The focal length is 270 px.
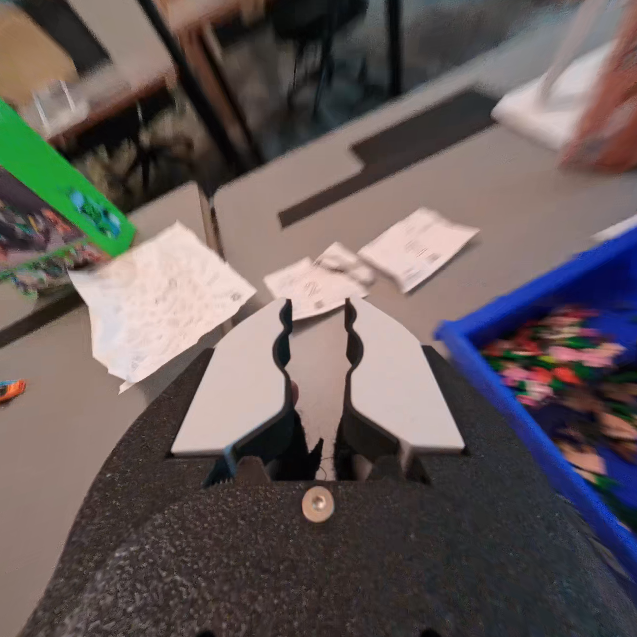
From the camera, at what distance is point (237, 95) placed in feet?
8.378

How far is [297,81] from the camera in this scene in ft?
6.467

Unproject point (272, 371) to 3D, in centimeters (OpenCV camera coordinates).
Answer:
(-1.4, 1.7, 8.4)

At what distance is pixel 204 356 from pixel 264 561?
0.062 metres

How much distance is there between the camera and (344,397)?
0.076 meters

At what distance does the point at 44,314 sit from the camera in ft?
1.428

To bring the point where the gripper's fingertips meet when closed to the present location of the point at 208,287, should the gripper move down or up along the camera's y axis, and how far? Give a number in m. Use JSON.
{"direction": "up", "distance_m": 0.029}

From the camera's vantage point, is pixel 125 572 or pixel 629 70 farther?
pixel 629 70

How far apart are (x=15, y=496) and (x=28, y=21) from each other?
164.5 centimetres

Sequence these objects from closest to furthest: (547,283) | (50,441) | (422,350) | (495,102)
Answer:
(422,350) < (547,283) < (50,441) < (495,102)

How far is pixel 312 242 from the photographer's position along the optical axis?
397 millimetres

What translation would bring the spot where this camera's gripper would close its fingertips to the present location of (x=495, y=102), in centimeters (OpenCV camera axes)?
(28.7, -34.3, 29.1)

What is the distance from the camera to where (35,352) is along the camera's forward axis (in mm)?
396

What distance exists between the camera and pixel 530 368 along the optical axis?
23.5 centimetres

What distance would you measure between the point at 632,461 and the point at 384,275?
0.830ft

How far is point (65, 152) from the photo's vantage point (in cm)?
128.5

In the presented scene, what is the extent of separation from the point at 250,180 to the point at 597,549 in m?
0.634

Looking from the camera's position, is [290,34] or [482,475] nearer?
[482,475]

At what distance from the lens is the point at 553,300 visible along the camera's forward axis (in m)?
0.239

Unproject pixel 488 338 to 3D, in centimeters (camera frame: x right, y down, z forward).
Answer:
(15.5, 1.8, 24.4)

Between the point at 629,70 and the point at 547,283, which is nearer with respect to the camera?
the point at 547,283

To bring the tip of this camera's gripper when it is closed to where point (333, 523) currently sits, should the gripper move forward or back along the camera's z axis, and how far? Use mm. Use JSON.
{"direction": "back", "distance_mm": 97}

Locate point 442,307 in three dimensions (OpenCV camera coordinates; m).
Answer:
(0.136, -0.012, 0.293)

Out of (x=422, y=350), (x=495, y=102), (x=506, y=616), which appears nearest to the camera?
(x=506, y=616)

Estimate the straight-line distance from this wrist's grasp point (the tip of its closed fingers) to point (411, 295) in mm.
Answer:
198

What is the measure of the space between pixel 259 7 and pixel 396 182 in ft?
4.569

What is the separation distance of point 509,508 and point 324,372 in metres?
0.246
